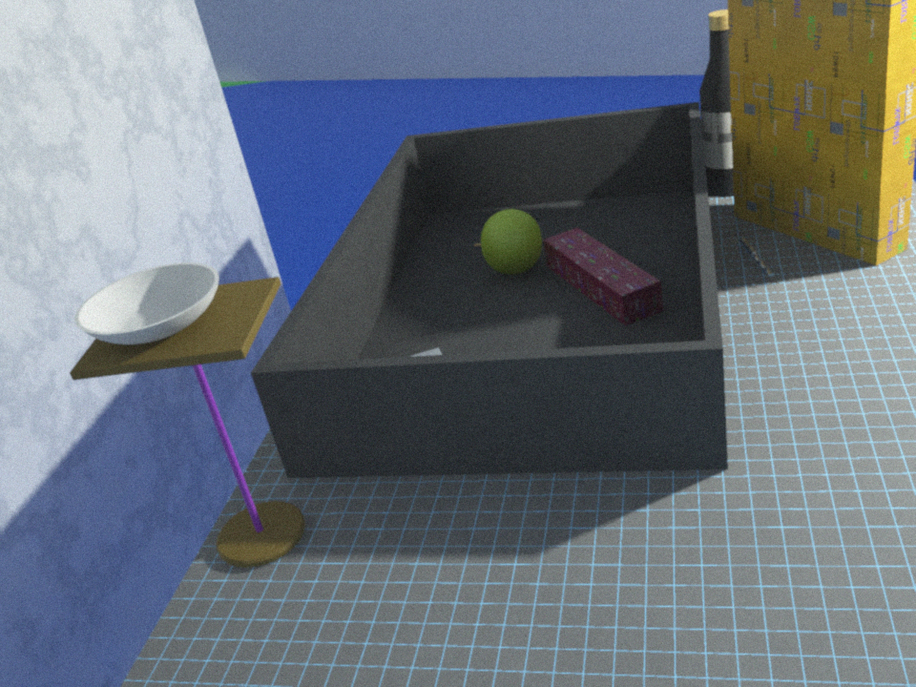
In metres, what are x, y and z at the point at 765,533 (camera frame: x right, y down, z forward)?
(0.234, 0.145, 0.707)

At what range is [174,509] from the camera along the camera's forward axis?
1.252m

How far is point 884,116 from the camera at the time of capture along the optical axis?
3.043ft

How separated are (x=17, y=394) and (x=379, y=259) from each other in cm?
42.7

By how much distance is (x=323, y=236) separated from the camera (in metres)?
3.587

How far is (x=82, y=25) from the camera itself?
3.665 feet

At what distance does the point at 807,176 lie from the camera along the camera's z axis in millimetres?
1045

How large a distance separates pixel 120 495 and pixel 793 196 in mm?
881

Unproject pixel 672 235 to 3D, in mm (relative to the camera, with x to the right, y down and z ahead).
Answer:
(267, -135, 1158)

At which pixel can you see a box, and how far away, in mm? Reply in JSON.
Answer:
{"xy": [604, 276], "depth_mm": 1018}

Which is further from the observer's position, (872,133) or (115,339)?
(872,133)

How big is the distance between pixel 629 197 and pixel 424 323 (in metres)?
0.384

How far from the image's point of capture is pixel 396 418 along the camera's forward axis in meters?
0.813

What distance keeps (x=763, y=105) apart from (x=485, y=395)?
531mm

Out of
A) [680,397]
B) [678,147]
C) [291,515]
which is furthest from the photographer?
[678,147]

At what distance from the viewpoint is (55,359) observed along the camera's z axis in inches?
40.87

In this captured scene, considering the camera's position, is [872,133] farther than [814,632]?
Yes

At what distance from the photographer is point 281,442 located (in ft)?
2.799
